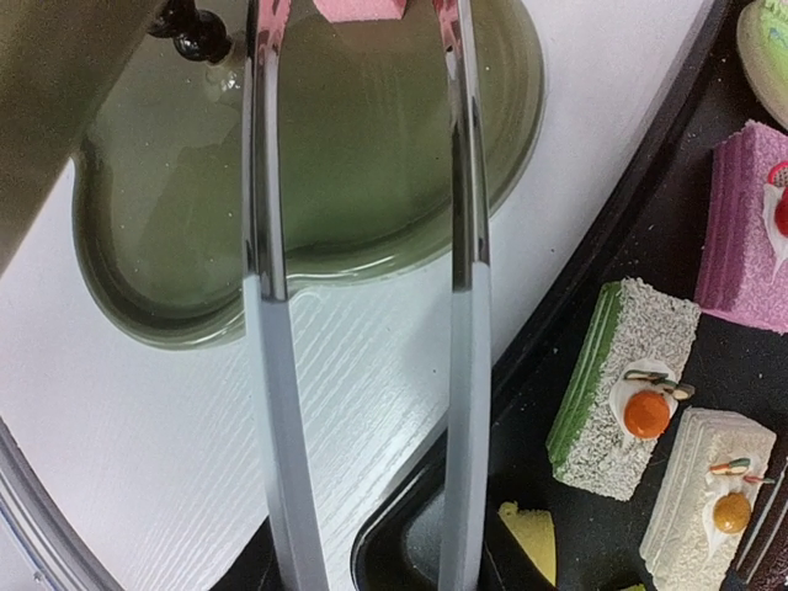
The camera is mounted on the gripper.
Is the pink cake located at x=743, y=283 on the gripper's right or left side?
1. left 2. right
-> 2
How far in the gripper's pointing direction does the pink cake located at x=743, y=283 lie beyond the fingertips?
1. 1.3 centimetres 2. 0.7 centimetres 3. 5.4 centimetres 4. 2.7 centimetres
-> 4
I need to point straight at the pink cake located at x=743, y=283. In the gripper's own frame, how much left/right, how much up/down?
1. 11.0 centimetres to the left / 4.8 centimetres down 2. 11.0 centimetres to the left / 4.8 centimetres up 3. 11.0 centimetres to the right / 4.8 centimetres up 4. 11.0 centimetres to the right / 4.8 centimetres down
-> 3
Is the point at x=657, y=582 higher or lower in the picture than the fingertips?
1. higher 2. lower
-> 2
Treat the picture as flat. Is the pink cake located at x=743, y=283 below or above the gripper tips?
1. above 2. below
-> 1
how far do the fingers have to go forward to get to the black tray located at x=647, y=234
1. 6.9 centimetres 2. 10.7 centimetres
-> 1
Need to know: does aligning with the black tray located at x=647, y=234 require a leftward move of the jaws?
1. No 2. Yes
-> 1
